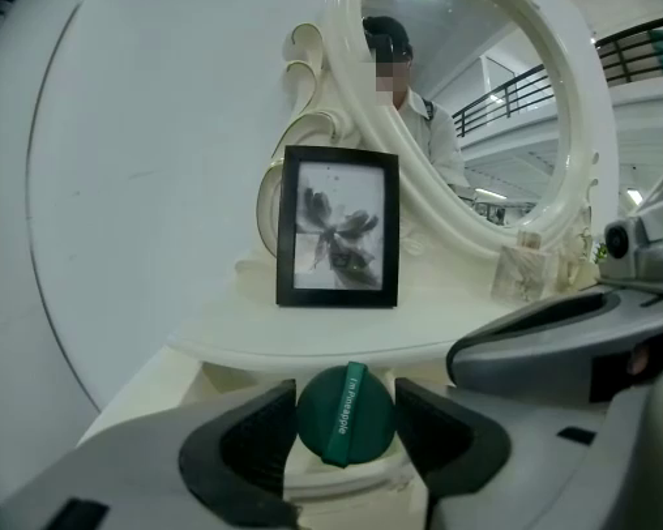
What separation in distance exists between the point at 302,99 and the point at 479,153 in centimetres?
445.4

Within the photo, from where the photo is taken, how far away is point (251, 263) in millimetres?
232

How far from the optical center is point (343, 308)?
17.9 centimetres

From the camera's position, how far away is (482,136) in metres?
2.751

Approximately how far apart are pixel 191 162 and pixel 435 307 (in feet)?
1.158

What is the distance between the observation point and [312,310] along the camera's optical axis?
176 millimetres

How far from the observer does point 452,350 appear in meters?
0.082

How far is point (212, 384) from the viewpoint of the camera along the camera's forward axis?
5.02 inches

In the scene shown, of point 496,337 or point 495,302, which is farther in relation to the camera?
point 495,302

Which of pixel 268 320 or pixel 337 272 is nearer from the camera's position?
pixel 268 320

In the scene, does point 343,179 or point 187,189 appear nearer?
point 343,179

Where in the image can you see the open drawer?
(338,483)

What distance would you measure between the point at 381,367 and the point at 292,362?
2.32 inches

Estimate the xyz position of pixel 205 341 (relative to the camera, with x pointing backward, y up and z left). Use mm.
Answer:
(-123, -53, 92)

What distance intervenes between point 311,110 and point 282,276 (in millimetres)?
184

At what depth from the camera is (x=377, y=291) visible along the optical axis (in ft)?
0.589

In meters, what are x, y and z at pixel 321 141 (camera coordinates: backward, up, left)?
(-0.202, 0.138, 0.012)

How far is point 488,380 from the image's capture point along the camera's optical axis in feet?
0.195
